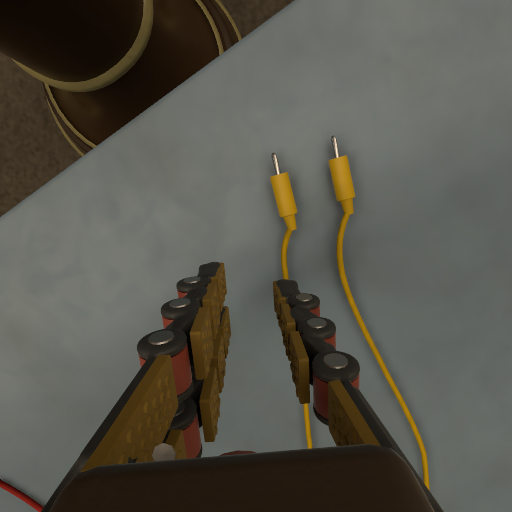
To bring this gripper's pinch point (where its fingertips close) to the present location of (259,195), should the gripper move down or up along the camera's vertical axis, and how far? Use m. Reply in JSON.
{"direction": "up", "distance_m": 0.069}

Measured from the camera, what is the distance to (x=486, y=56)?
0.205 metres

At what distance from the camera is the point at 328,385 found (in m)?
0.097

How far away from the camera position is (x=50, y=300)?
233 mm

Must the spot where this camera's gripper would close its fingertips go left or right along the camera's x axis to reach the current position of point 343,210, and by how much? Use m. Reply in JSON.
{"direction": "right", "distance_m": 0.060}

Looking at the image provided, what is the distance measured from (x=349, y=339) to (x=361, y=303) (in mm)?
29

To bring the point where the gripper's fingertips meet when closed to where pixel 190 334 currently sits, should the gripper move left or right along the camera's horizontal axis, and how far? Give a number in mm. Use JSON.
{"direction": "left", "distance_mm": 19}

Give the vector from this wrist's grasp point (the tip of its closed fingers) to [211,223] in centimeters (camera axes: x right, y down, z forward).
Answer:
(-2.8, -5.1, 5.7)

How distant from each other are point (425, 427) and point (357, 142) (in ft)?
0.735

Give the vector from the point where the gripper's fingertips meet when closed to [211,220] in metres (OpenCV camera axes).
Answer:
(-0.028, -0.053, 0.056)

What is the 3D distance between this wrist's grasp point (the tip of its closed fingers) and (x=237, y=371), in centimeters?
9.9

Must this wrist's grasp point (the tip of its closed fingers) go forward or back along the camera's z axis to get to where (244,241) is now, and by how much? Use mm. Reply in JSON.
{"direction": "forward", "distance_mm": 60}

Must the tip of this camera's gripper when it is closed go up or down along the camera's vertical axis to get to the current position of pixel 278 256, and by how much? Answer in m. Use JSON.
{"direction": "up", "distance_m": 0.028}

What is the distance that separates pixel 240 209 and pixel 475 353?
0.205 meters

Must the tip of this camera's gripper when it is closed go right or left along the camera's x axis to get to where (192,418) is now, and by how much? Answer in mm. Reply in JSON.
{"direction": "left", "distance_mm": 18}

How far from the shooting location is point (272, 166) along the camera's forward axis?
21.6 cm

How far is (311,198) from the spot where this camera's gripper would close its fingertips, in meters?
0.095

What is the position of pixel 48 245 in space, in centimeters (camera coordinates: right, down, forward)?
(-14.2, -0.7, 22.5)

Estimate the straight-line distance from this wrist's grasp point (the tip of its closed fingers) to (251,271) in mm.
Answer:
67

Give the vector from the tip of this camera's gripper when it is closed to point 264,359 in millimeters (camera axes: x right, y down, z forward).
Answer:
(9, 48, 78)
